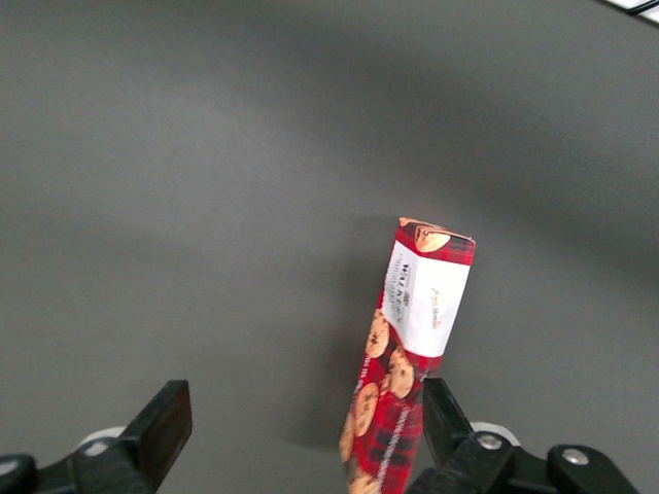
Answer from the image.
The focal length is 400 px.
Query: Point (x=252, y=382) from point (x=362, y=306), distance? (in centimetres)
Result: 13.2 cm
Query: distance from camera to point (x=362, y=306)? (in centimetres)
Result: 38.7 cm
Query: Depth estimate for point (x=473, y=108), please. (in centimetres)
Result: 36.2 cm
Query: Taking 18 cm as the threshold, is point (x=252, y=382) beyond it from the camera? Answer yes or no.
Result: yes
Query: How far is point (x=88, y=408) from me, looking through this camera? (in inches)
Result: 15.3 in
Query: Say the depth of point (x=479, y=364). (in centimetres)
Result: 39.8 cm
